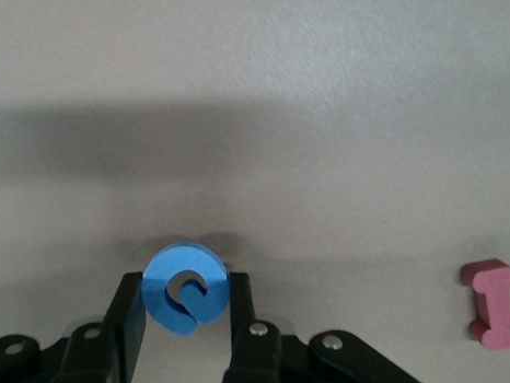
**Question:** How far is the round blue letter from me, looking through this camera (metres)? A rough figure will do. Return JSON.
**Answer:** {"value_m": 0.15}

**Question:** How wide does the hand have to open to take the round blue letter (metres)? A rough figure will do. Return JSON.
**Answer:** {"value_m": 0.03}

